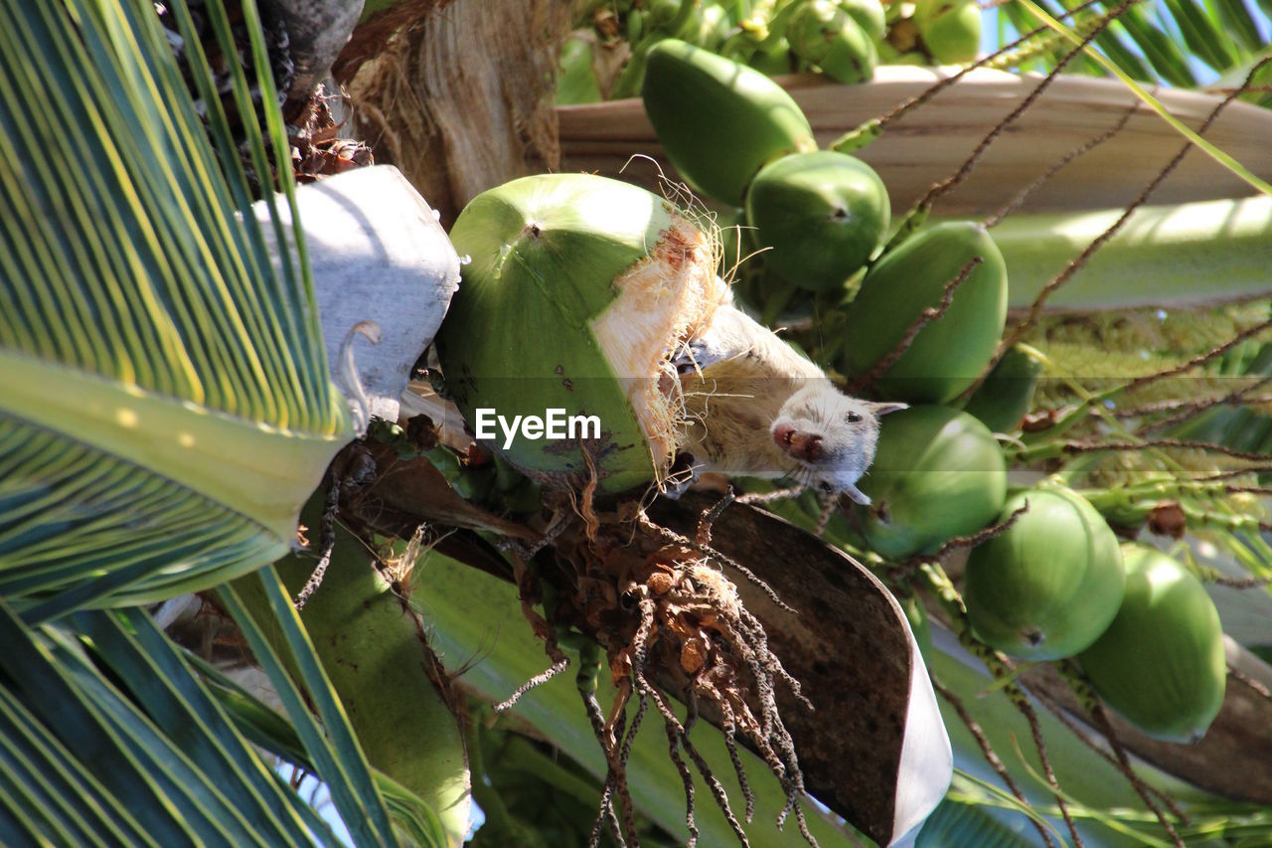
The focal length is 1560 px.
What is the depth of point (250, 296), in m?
0.718
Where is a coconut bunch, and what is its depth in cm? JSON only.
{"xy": [948, 390], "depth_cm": 113.2}
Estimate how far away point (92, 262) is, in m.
0.663
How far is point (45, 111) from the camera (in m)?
0.655
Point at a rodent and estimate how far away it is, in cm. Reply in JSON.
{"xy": [770, 412], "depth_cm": 97.5}
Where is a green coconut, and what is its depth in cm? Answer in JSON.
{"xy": [576, 325], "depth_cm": 86.0}
